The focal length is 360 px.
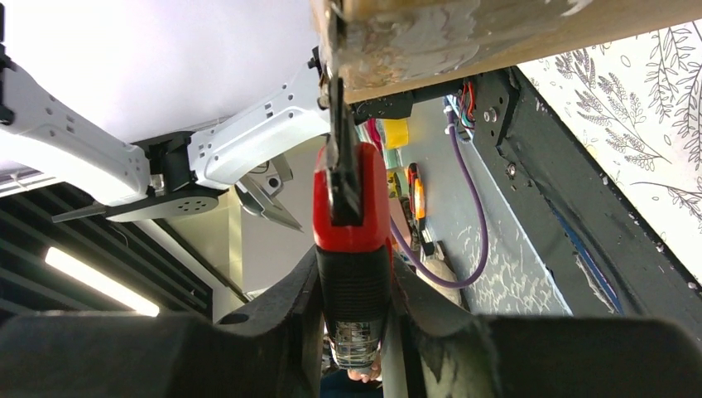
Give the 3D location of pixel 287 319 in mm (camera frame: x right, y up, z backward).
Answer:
(-13, -23, -71)

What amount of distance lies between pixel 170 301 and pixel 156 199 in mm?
3511

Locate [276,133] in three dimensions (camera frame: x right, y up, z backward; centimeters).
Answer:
(-8.3, 7.4, -37.9)

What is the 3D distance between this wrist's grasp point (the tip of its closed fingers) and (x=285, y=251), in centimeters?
222.7

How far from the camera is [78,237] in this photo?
248.5 centimetres

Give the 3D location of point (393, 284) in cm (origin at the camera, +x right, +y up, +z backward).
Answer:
(1.1, -2.2, -9.8)

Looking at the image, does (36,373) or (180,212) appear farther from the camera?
(180,212)

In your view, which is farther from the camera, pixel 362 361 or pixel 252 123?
pixel 252 123

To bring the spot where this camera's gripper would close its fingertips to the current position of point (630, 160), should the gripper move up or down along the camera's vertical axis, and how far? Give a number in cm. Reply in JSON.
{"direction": "up", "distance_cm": 4.3}

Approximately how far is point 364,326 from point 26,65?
0.766 metres

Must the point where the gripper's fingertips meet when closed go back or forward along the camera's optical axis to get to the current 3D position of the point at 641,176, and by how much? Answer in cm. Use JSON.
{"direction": "forward", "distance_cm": 4.9}

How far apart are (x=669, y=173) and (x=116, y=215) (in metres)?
0.504

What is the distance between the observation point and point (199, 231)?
11.804 feet

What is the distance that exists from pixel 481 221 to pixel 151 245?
3531 millimetres

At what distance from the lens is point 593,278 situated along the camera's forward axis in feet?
0.848

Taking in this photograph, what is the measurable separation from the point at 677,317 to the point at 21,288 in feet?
9.056

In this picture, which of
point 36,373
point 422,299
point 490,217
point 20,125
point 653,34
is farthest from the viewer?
point 490,217

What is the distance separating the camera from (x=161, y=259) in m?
3.426

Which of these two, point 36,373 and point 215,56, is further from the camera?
point 215,56

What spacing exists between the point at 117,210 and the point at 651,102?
1.626 ft

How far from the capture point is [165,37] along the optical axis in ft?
1.930

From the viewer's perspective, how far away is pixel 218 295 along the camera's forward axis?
4.319 meters

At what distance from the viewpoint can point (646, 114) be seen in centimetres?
18.6

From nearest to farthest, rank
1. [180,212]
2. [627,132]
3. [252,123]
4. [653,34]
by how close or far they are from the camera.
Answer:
[653,34] → [627,132] → [252,123] → [180,212]

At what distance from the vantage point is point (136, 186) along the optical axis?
1.296 ft

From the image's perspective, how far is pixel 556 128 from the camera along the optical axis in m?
0.261

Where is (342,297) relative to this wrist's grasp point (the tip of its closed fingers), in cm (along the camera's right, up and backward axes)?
(-0.2, -0.7, 5.2)
